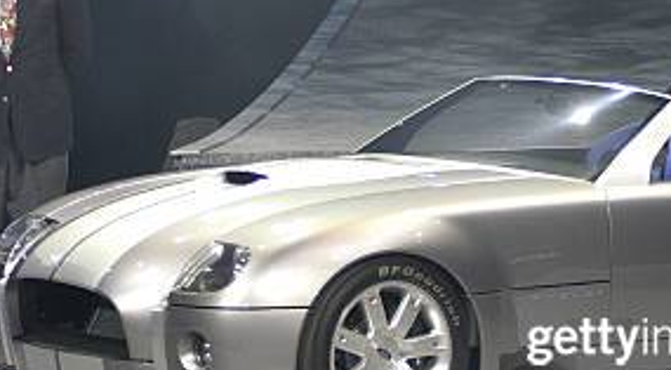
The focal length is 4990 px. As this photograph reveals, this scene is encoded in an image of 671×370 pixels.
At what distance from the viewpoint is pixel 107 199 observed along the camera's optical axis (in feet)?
50.8

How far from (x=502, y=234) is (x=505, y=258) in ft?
0.23

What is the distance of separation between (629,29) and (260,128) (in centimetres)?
375

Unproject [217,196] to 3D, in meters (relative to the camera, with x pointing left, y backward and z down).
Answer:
(0.35, -14.94, 0.04)

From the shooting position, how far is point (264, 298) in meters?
13.9

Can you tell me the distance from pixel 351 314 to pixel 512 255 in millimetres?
629

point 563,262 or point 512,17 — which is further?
point 512,17

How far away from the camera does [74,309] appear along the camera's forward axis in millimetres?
14930

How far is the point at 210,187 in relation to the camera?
1525cm

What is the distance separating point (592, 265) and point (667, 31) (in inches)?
565

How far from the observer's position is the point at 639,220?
15.0 m

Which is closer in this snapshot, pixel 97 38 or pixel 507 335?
pixel 507 335

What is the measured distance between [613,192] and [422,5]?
15952 millimetres

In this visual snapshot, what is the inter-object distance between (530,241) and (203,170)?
169 centimetres

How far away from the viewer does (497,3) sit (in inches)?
1218

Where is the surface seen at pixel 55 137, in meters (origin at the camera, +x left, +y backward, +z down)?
(0.97, -17.36, -0.16)

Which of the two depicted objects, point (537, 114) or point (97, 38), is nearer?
point (537, 114)

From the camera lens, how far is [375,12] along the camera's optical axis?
3085 cm

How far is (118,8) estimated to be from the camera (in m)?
30.2

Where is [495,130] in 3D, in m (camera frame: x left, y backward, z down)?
(-0.49, -15.14, -0.16)

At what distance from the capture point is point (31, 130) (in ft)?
56.6
